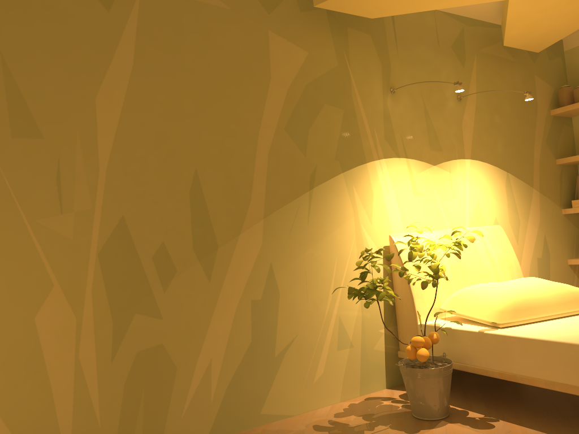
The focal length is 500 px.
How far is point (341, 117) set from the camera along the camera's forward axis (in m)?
2.93

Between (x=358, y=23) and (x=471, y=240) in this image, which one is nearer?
(x=471, y=240)

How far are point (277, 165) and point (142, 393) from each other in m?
1.29

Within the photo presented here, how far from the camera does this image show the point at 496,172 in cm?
361

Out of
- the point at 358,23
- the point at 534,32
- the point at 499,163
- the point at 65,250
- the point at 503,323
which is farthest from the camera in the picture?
the point at 499,163

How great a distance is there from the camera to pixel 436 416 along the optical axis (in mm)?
2361

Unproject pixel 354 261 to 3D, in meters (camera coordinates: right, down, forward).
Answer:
(0.38, 0.26, 2.88)

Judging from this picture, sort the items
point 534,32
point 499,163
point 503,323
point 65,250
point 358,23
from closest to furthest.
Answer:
1. point 65,250
2. point 503,323
3. point 358,23
4. point 534,32
5. point 499,163

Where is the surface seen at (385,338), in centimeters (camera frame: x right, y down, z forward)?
(57, 72, 295)

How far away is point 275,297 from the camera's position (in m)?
2.60

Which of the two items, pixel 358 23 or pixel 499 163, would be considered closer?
pixel 358 23

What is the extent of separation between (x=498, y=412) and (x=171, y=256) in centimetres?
172

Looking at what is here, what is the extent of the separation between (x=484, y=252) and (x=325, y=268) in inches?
46.2

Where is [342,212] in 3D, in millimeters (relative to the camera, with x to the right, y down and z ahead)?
(302, -27, 2869)

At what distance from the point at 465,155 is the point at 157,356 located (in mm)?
2409

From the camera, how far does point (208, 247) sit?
2.44 metres

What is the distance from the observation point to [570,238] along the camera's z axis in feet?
13.2

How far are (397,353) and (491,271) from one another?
83 cm

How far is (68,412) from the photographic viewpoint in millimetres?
2056

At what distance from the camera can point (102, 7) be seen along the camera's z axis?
2277 millimetres

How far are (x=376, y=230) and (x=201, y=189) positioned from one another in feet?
3.66

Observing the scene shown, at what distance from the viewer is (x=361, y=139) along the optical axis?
9.81 ft

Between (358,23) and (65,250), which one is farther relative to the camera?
(358,23)
